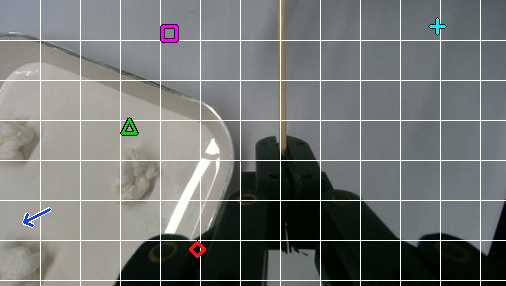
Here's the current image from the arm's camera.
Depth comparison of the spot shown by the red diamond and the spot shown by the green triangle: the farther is the spot shown by the green triangle.
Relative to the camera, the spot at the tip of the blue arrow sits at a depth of 138 millimetres.
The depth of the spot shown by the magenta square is 147 millimetres.
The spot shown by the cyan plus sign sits 139 millimetres from the camera.
